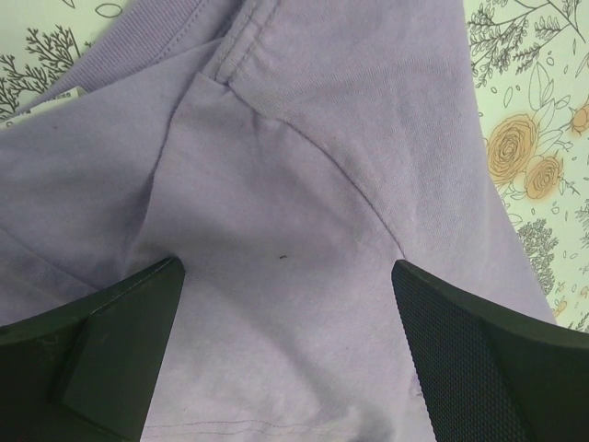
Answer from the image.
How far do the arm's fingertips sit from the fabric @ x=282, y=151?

5 cm from the fingertips.

